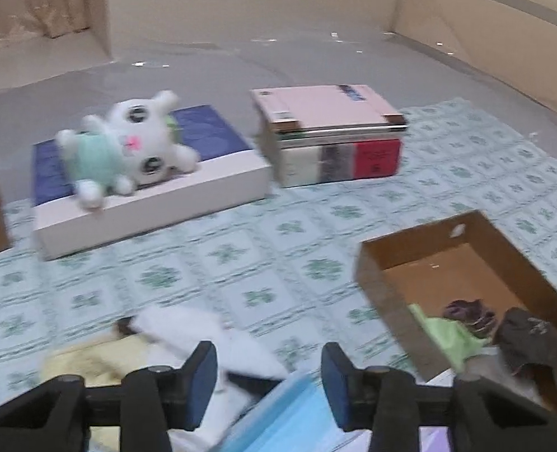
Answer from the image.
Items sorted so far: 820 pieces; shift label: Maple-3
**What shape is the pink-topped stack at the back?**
Roughly rectangular, like a block

**For this image, determine the depth of the point at (x=471, y=115).**
100.4 centimeters

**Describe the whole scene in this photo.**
A black two-fingered gripper reaches over a surface with a pale blue patterned covering, with some crumpled fabric in front of it. A plush toy rests on a white and blue box near a stack of other items, and an open brown box holding several soft things is on the right.

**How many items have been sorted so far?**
So far, 820 pieces have been sorted.

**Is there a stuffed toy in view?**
Yes, there is a stuffed toy in view.

